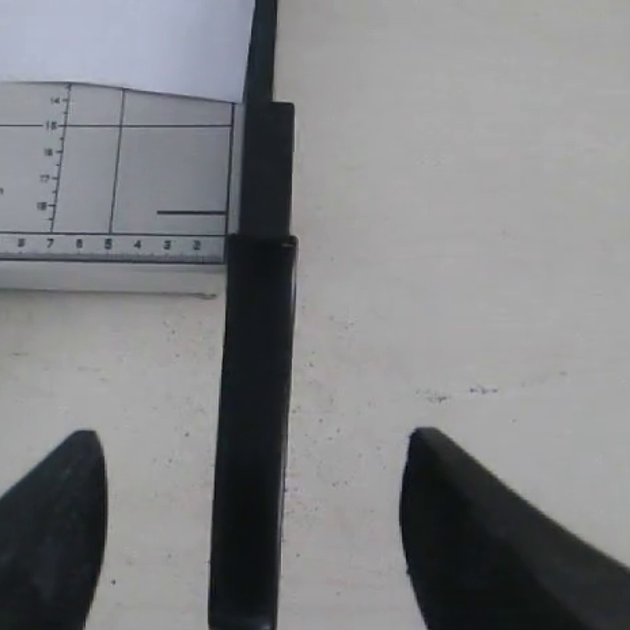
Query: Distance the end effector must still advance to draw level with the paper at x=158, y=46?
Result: That'd be 16.1 cm.
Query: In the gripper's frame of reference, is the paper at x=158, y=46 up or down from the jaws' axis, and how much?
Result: It's 7.2 cm up.
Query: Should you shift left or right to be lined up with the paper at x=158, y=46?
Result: For the paper at x=158, y=46, it's left.
